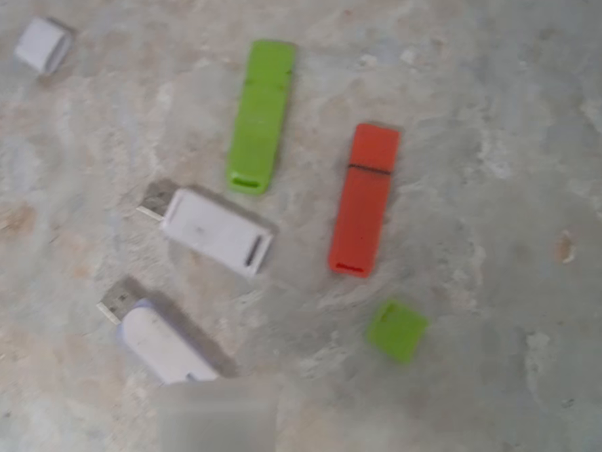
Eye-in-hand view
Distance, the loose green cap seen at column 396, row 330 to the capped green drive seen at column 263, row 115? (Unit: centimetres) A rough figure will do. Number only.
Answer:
10
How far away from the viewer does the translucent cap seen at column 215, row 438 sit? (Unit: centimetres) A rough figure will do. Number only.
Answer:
8
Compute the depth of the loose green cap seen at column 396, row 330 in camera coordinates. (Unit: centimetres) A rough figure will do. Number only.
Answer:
18
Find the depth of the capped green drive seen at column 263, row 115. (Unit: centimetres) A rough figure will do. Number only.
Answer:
19
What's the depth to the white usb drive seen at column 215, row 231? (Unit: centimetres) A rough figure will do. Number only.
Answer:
18
